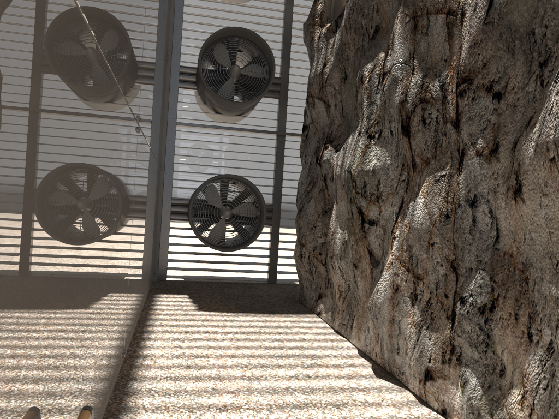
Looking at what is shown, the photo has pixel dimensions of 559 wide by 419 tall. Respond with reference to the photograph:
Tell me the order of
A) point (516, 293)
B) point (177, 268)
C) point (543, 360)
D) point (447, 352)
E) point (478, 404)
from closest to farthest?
point (543, 360) → point (516, 293) → point (478, 404) → point (447, 352) → point (177, 268)

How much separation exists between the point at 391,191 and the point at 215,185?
209 inches

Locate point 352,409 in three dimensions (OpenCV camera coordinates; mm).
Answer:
(649, 1786, 4311)

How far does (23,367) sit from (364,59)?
20.2ft

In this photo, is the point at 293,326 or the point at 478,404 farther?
the point at 293,326

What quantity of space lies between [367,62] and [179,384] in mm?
4732

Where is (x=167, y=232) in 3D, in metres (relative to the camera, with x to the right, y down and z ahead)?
(-2.55, 0.53, 11.04)

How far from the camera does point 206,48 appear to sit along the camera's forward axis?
10.2m

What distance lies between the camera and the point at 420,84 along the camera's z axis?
508cm

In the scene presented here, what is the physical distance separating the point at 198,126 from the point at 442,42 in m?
7.18

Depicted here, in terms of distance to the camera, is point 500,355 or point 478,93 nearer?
point 500,355

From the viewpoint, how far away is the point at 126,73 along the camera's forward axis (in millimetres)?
3764

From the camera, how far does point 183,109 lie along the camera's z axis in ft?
36.8

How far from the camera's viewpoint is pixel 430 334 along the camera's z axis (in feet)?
15.0

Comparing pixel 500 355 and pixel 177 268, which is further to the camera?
pixel 177 268

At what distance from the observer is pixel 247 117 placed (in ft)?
37.4

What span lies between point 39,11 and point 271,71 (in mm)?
9154

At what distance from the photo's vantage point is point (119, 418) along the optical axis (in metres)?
3.86

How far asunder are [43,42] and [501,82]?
3388 millimetres

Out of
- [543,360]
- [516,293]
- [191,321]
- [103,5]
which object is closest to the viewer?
[103,5]

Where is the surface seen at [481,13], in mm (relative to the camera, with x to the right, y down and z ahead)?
(1649, -1596, 3947)

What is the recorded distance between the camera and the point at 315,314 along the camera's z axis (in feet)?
27.3

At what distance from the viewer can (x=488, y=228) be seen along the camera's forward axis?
3917 mm
